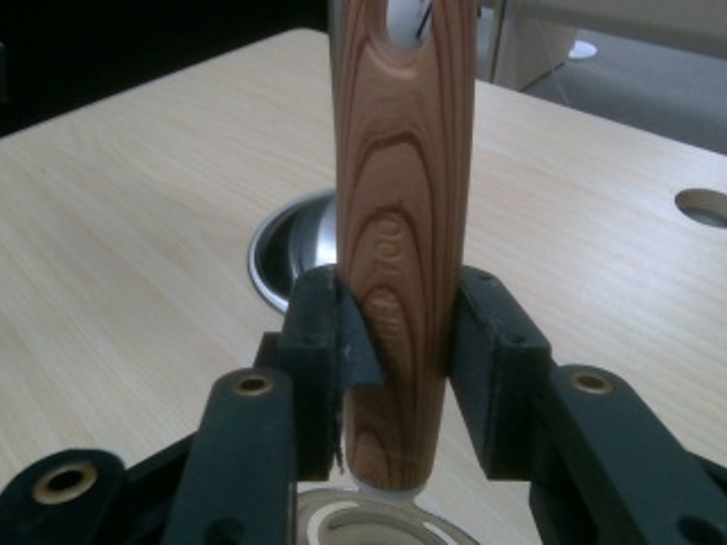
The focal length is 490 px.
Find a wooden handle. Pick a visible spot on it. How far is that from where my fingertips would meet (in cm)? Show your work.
Where the fingertips would meet: at (385, 310), depth ≈ 11.2 cm
Wooden handle: at (403, 89), depth ≈ 7.7 cm
Ahead = object depth - fingertip depth = 7.7 - 11.2 = -3.5 cm
Right of the fingertips ≈ 0.0 cm
Down from the fingertips ≈ -3.7 cm
Straight-line distance = sqrt(ahead^2 + right^2 + down^2) = sqrt((-3.5)^2 + 0.0^2 + (-3.7)^2) = 5.1 cm
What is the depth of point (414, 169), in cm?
8.1
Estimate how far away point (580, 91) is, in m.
2.076
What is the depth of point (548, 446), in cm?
7.3
